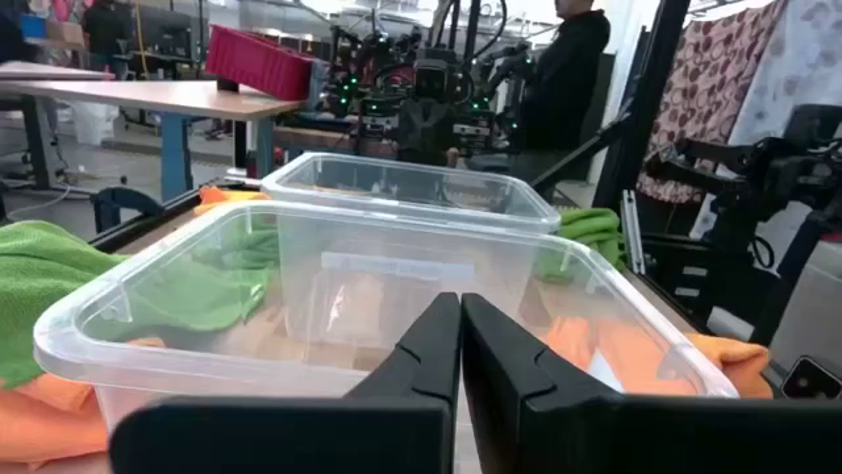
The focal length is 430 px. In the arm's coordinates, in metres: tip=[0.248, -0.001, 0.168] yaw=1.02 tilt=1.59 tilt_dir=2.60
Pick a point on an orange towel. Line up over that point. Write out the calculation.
Orange towel: pixel (54, 428)
Going straight down, the gripper lands at: (446, 420)
Offset right in the picture ≈ -0.213 m
Offset up in the picture ≈ 0.099 m
Picture right, in the arm's axes = (cos(yaw), sin(yaw)) = (cos(1.02), sin(1.02)) = (0.523, 0.852)
Picture up, in the arm's axes = (-sin(yaw), cos(yaw)) = (-0.852, 0.523)
Move = offset right · picture right + offset up · picture up = -0.213 · (0.523, 0.852) + 0.099 · (-0.852, 0.523) = (-0.196, -0.130) m
New position = tip + move = (0.248, -0.001) + (-0.196, -0.130) = (0.052, -0.131) m
Length of the move = √((-0.196)² + (-0.130)²) = 0.235 m
Already lined up (within 0.02 m)? 0.235 ≥ 0.02, so no
